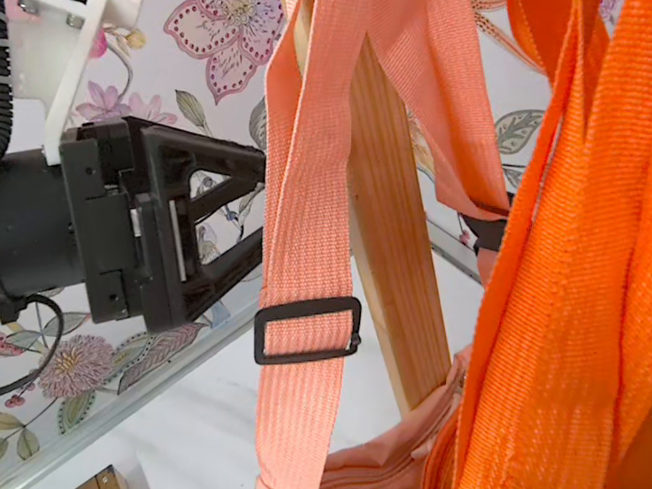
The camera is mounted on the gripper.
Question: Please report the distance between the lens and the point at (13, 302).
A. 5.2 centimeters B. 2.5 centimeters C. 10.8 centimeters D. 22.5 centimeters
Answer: D

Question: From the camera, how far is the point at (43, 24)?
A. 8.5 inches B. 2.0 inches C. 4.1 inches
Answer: A

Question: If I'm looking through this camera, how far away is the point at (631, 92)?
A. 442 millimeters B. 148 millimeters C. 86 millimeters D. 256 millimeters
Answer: B

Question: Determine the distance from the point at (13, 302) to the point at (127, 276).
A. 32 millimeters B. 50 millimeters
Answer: B

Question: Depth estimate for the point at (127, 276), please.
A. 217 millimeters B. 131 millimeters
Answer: A

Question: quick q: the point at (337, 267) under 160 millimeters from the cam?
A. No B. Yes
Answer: A

